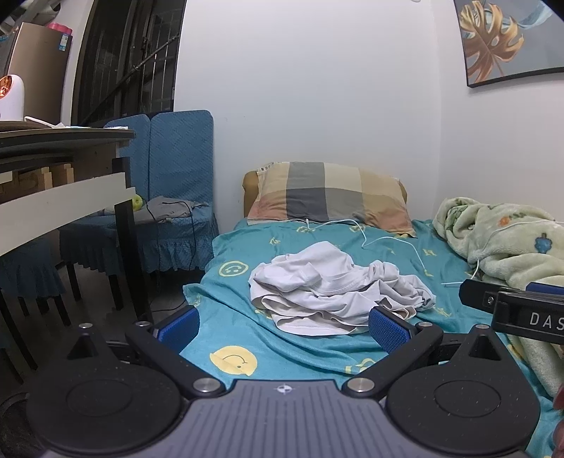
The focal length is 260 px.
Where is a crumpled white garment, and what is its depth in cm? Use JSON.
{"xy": [335, 292], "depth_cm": 45.2}
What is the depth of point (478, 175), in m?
1.011
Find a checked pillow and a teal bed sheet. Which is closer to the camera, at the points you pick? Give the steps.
Checked pillow: pixel (327, 197), depth: about 113.7 cm
Teal bed sheet: pixel (302, 356), depth: about 36.1 cm
Comparison: 36.1 < 113.7
Closer to the camera: teal bed sheet
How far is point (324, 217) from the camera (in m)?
1.092
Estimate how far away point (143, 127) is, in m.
1.190
